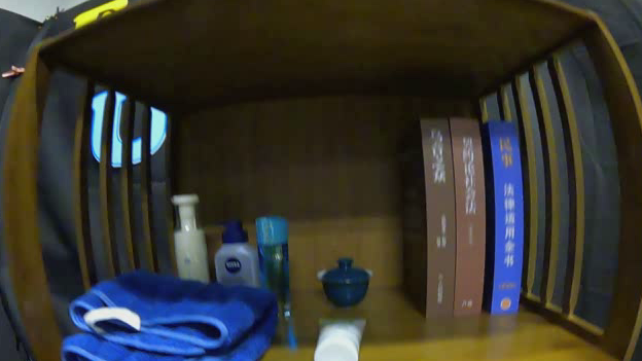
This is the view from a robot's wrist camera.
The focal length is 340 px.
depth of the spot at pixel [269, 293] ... 33 cm
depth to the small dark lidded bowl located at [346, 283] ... 40 cm
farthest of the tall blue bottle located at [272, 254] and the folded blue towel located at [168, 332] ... The tall blue bottle
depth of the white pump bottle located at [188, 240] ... 42 cm
